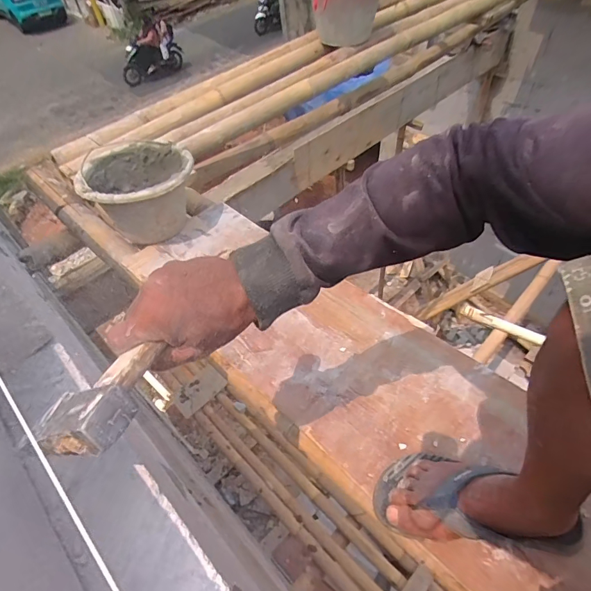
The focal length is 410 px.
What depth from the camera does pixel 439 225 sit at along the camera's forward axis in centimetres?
33.1

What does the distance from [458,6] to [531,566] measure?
5.782 ft

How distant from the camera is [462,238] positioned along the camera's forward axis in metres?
0.353

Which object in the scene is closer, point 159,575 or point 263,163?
point 159,575

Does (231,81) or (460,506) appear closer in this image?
(460,506)

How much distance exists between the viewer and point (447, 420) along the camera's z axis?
648 millimetres

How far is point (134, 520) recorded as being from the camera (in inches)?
12.56

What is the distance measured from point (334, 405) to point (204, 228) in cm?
55.6

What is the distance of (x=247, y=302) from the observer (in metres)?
0.332

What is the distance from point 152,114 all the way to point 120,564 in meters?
1.223

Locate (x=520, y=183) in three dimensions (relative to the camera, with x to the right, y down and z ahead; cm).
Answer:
(15.1, -7.6, 27.6)

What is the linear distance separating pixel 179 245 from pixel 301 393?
1.560ft

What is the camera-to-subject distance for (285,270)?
32.4cm

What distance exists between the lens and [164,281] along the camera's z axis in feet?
1.030

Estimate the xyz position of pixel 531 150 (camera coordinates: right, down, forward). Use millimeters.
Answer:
(156, -97, 272)

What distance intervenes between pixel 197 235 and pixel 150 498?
0.723 m

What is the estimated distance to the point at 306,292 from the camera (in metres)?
0.337

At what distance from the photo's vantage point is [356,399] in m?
0.671

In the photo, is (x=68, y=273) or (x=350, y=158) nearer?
(x=68, y=273)

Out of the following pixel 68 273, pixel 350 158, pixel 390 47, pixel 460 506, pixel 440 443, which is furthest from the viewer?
pixel 350 158

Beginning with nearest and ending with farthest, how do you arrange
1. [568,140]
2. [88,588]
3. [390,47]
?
[568,140], [88,588], [390,47]

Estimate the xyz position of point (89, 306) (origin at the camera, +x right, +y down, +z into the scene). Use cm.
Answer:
(-94.1, 5.1, 184.1)

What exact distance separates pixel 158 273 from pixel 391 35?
147.1 centimetres
